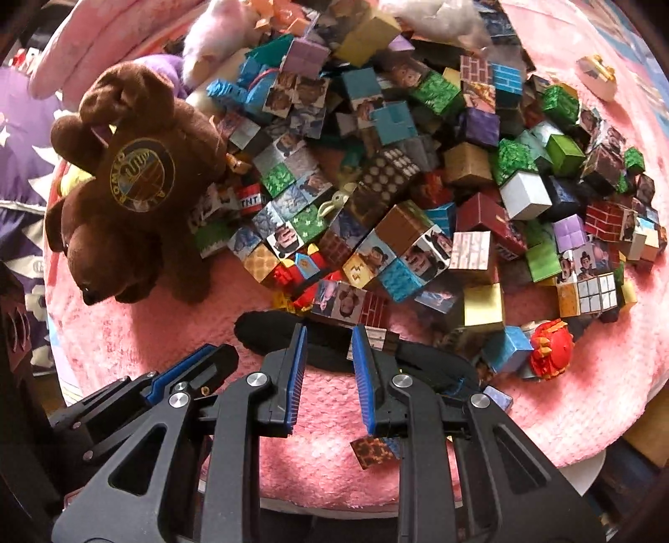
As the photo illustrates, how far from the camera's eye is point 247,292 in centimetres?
18.5

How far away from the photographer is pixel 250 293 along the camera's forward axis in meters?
0.185

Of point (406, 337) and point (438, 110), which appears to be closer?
point (438, 110)

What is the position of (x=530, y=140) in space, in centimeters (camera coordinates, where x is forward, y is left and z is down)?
(10.8, -12.2, -7.8)

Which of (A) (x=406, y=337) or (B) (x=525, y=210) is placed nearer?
(B) (x=525, y=210)

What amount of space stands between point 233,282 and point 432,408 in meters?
0.164

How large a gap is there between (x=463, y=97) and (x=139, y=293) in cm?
29.3

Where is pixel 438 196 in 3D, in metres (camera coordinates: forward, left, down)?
(0.131, -0.060, -0.041)

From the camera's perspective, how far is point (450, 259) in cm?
11.7

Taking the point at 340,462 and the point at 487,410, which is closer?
the point at 487,410

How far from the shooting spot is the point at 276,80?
14.3 centimetres

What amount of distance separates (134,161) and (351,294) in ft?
0.518

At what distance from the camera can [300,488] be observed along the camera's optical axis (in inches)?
5.49

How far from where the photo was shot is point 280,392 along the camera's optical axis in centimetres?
7.8

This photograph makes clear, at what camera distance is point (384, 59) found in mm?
124

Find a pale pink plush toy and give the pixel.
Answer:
(218, 37)

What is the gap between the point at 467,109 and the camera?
0.362ft
